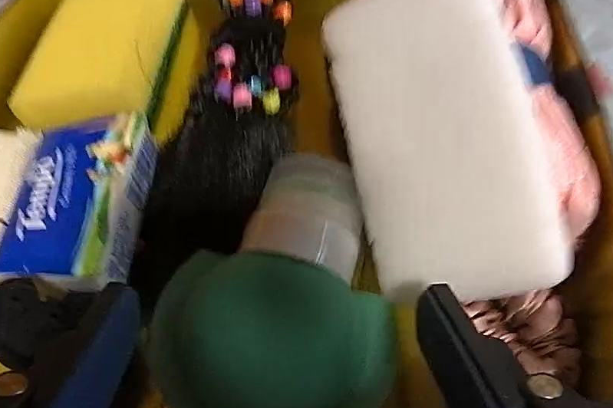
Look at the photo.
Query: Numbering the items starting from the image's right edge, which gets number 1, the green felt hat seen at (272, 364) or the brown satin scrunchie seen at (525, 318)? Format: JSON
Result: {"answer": "the brown satin scrunchie"}
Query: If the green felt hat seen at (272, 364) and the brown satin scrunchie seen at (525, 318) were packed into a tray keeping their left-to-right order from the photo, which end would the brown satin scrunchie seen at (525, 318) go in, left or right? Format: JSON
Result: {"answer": "right"}
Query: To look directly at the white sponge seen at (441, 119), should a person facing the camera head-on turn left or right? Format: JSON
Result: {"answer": "left"}
